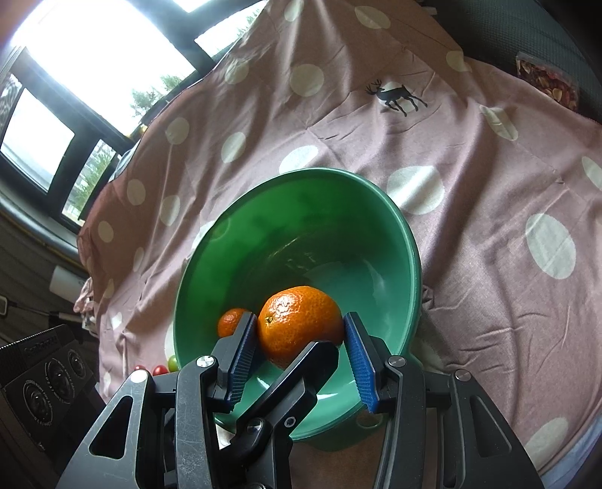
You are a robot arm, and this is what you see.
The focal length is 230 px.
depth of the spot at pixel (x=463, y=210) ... 0.17 metres
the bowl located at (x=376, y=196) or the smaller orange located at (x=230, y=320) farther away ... the smaller orange
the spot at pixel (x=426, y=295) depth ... 0.16 metres
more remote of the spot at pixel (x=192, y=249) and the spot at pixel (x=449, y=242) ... the spot at pixel (x=192, y=249)
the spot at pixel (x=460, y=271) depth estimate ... 0.16 metres
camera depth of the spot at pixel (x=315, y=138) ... 0.33 metres
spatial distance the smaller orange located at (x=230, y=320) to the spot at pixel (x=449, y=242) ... 0.21 metres
